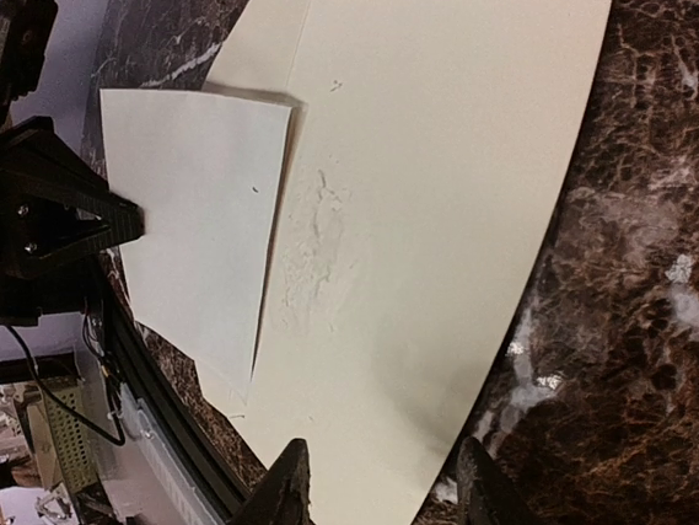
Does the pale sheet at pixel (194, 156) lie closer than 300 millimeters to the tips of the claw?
Yes

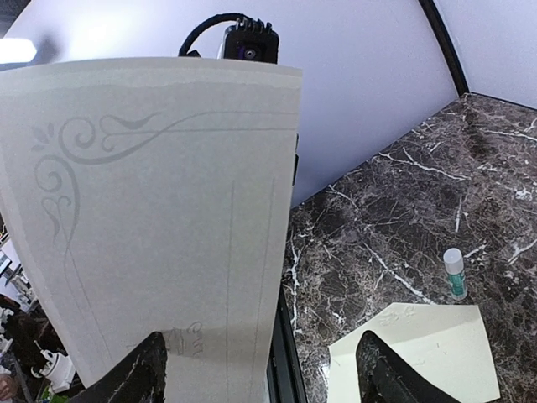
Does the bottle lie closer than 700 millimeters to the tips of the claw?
Yes

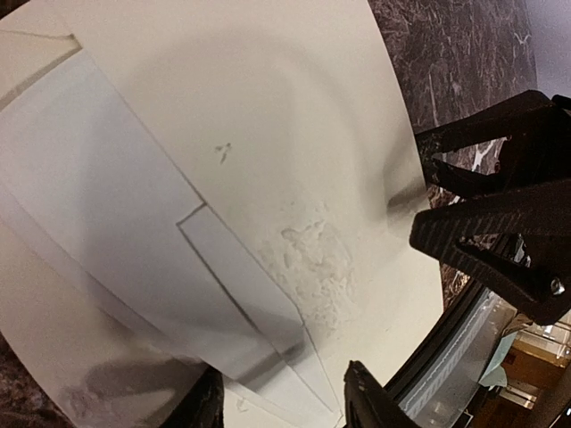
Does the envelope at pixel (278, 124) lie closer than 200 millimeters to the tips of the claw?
Yes

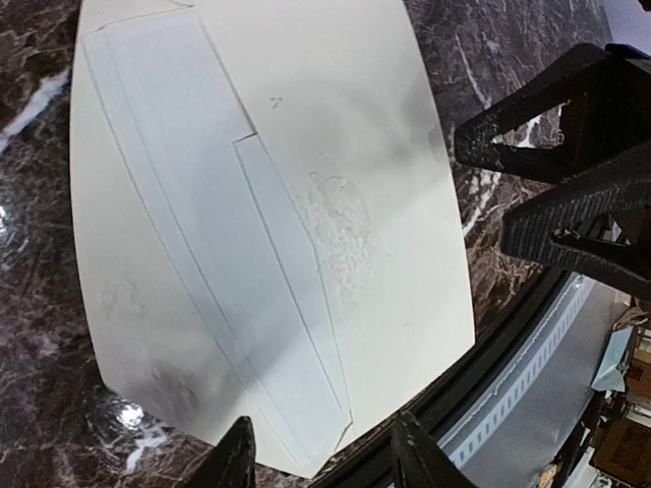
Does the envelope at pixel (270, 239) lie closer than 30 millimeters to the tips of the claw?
No

